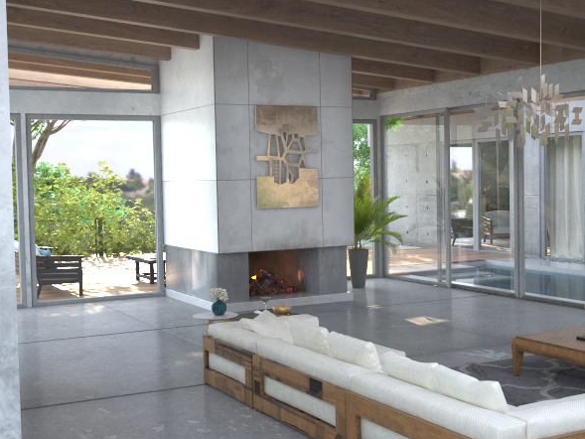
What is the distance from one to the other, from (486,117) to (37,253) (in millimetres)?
7607

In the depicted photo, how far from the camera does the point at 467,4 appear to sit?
9.34m

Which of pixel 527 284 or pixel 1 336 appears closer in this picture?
pixel 1 336

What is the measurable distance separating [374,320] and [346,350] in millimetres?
4850

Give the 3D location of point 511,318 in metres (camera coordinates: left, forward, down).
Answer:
(-2.62, 10.44, 1.18)

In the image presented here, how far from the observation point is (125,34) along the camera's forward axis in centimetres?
1115

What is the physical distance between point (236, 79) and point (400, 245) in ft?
15.1

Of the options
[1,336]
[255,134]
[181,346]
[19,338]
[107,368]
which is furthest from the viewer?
[255,134]

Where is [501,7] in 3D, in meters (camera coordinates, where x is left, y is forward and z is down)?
(-2.27, 9.55, -2.31)

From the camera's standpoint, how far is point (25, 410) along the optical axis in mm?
6726

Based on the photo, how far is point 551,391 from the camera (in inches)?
269

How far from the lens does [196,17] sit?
10.4 metres

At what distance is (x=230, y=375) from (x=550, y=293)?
601cm

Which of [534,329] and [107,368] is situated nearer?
[107,368]

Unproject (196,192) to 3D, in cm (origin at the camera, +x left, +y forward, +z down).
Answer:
(130, 1193, -37)

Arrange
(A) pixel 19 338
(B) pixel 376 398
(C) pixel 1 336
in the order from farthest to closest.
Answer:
(A) pixel 19 338, (B) pixel 376 398, (C) pixel 1 336

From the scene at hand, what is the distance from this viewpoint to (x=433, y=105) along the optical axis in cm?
1346

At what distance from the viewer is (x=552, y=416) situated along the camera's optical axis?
4366 millimetres

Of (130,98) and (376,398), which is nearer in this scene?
(376,398)

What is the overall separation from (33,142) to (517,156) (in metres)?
6.71

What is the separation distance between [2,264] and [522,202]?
34.4 ft

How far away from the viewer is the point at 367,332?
9.74m

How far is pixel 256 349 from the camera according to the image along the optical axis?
6596mm
